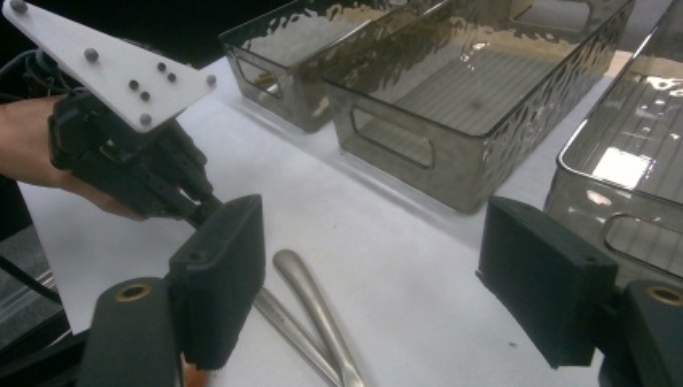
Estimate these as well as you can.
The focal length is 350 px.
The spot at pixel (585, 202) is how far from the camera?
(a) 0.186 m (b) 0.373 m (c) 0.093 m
(a)

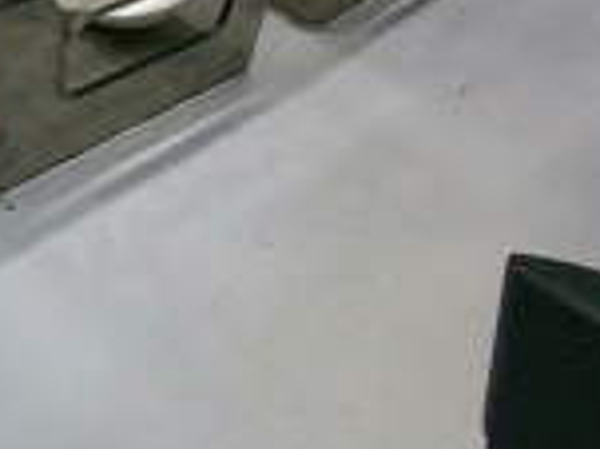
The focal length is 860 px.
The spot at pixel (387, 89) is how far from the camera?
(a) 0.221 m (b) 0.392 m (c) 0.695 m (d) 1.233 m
(b)

